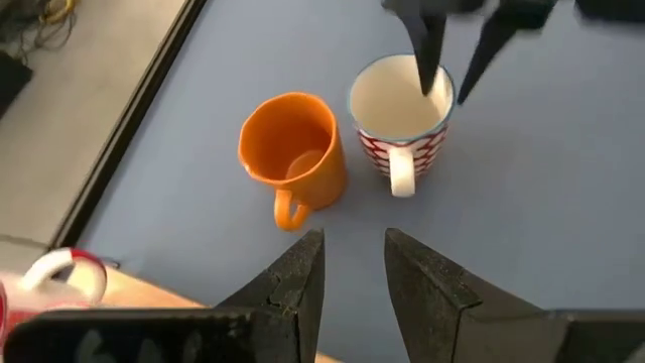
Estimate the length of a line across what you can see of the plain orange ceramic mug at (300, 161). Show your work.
True size ≈ 12.0 cm
Endpoints: (265, 101), (327, 206)
Size in pixels = √((327 - 265)² + (206 - 101)²) = 122 px
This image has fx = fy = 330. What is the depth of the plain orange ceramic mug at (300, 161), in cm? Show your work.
Distance = focal length × true size / size in pixels = 330 × 12.0 / 122 = 32.5 cm
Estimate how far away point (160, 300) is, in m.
0.309
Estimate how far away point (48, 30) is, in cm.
211.4
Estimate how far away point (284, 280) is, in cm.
6.9
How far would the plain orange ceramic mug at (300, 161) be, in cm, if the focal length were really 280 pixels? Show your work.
Distance = focal length × true size / size in pixels = 280 × 12.0 / 122 = 27.5 cm
